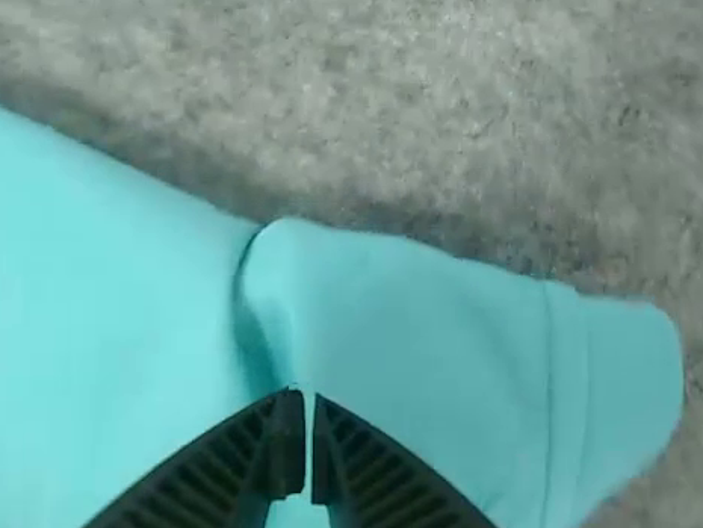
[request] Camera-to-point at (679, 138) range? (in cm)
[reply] about 17.5 centimeters
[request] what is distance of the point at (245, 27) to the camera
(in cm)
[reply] about 16.4 centimeters
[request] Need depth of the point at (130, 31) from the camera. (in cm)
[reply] about 16.2 centimeters
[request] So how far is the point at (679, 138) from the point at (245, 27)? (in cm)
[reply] about 11.1 centimeters
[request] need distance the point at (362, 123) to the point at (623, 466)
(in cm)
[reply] about 10.2 centimeters
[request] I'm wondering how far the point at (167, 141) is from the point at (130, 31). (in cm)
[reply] about 2.6 centimeters
